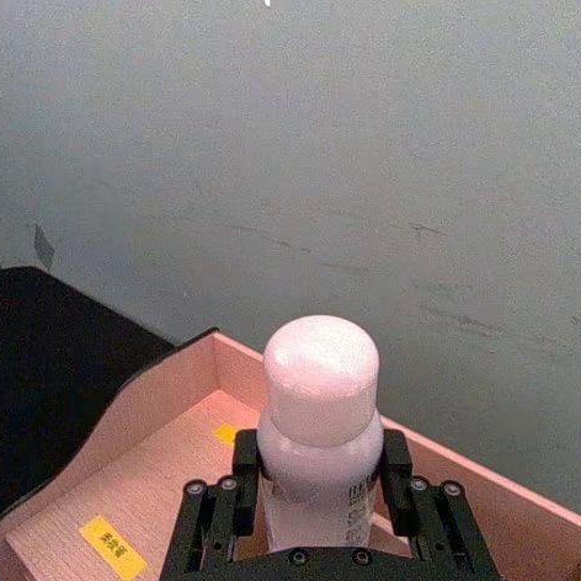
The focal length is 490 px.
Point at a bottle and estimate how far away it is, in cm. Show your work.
Position in the image: (320, 427)
Opposite edges: (257, 435), (382, 428)
Size in pixels = sqrt((382 - 257)^2 + (435 - 428)^2) = 125 px
Real size ≈ 3.8 cm
Depth = focal length * real size / size in pixels = 490 * 3.8 / 125 = 14.9 cm
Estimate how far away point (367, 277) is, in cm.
37.6
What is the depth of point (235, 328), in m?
0.515
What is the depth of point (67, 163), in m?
0.595
